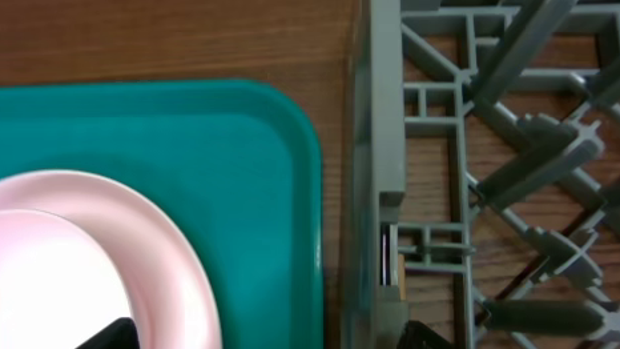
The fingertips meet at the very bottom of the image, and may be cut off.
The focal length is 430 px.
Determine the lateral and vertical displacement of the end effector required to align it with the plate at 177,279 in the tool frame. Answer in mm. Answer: Left 43mm, down 57mm
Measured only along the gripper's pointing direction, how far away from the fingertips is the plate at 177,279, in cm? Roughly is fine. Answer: Approx. 10cm
